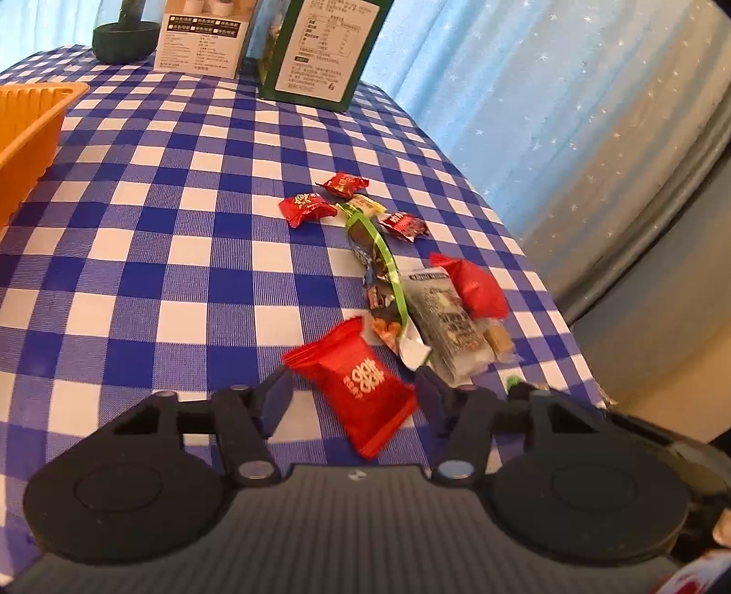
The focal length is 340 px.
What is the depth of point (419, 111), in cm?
74.5
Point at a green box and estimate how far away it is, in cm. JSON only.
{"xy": [318, 48], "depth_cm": 34.9}
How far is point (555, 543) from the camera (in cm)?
3.5
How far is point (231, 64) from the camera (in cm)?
39.3
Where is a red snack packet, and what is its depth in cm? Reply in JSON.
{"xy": [371, 403], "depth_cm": 16.0}
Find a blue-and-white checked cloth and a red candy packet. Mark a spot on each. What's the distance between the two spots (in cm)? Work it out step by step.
Blue-and-white checked cloth: at (153, 265), depth ~ 18.1 cm
Red candy packet: at (303, 207), depth ~ 24.7 cm
Offset in the image plane ~ 9.6 cm
Depth offset = 24.7 - 18.1 = 6.6 cm
Total distance = sqrt(offset in the image plane**2 + depth offset**2) = sqrt(9.6**2 + 6.6**2) = 11.6 cm
